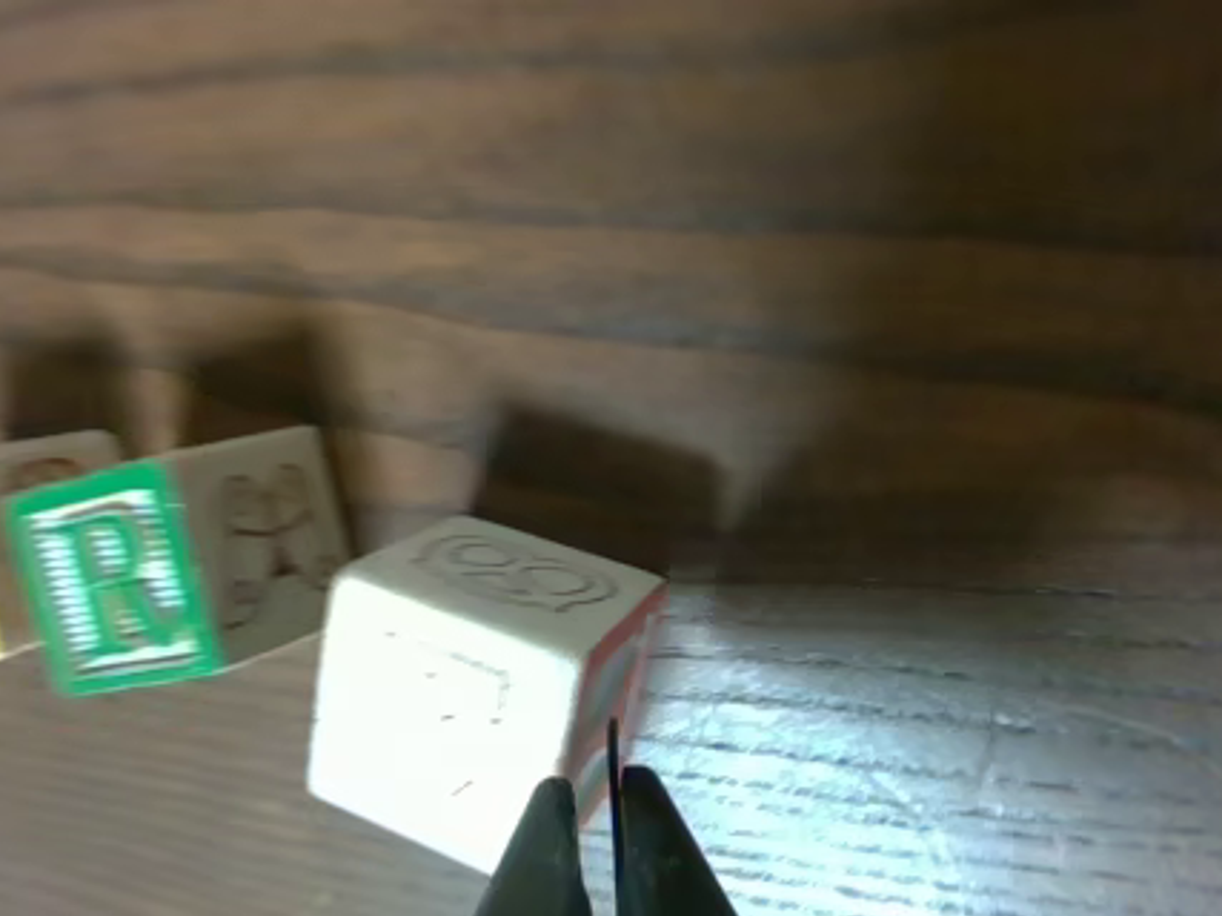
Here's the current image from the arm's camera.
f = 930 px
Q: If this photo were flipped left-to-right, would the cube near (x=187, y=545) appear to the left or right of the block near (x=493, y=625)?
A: Right.
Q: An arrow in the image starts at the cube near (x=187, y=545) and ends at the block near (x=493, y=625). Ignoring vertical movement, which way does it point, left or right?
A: Right.
